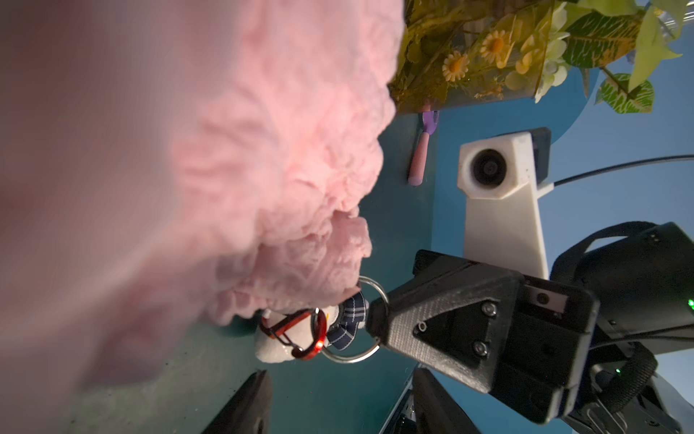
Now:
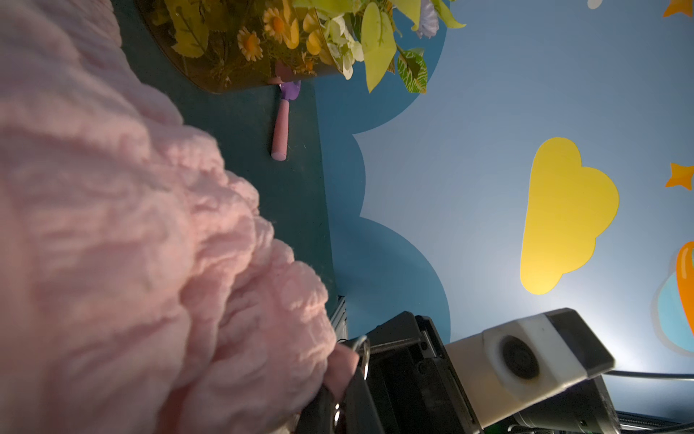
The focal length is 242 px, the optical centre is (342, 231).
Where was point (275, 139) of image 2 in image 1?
[414, 165]
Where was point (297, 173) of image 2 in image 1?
[419, 203]
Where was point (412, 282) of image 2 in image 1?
hidden
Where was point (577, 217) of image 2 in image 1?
out of view
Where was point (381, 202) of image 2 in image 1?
hidden
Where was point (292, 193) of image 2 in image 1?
[414, 220]
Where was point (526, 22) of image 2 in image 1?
out of view
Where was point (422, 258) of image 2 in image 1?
hidden
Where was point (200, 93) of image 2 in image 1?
hidden
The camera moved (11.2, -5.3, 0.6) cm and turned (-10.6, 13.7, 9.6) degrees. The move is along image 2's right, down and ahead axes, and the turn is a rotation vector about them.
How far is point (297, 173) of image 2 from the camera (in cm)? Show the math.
Same point in image 1: (419, 203)
Lens distortion: small
With the camera's turn undone = (419, 203) rotated by (10.6, -13.7, -9.6) degrees = (351, 151)
Disparity in x = 351 - 297 = 54 px
Pixels from centre = 351 - 342 = 9 px
Depth = (focal length * move right - pixels from centre * move ahead) / disparity = (242 * 11.2 - 9 * 0.6) / 54 = (2710.4 - 5.4) / 54 = 2705 / 54 = 50.1 cm
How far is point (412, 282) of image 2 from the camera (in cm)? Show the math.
Same point in image 1: hidden, so can't triangulate
Depth ~ 67.1 cm
